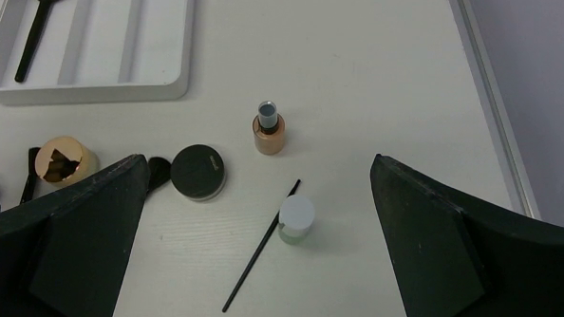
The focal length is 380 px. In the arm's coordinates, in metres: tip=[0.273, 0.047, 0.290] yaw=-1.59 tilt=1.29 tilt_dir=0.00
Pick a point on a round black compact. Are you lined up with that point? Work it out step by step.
Round black compact: at (197, 168)
Going straight down, the gripper lands at: (271, 241)
Error right in the image ~ -0.084 m
Error up in the image ~ 0.078 m
Image right, in the arm's axes = (cos(yaw), sin(yaw)) = (cos(-1.59), sin(-1.59)) = (-0.019, -1.000)
Image up, in the arm's axes = (-sin(yaw), cos(yaw)) = (1.000, -0.019)
Move = error right * image right + error up * image up = -0.084 * (-0.019, -1.000) + 0.078 * (1.000, -0.019) = (0.080, 0.083) m
Target = tip + move = (0.273, 0.047) + (0.080, 0.083) = (0.353, 0.130) m
Length of the move = sqrt(0.080**2 + 0.083**2) = 0.115 m
Lined up (within 0.02 m)? 0.115 >= 0.02, so no
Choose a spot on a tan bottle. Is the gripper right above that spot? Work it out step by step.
Tan bottle: at (267, 125)
Going straight down, the gripper lands at: (271, 241)
Error right in the image ~ -0.002 m
Error up in the image ~ 0.109 m
Image right, in the arm's axes = (cos(yaw), sin(yaw)) = (cos(-1.59), sin(-1.59)) = (-0.019, -1.000)
Image up, in the arm's axes = (-sin(yaw), cos(yaw)) = (1.000, -0.019)
Move = error right * image right + error up * image up = -0.002 * (-0.019, -1.000) + 0.109 * (1.000, -0.019) = (0.109, 0.000) m
Target = tip + move = (0.273, 0.047) + (0.109, 0.000) = (0.382, 0.047) m
Length of the move = sqrt(0.109**2 + 0.000**2) = 0.109 m
Lined up (within 0.02 m)? 0.109 >= 0.02, so no
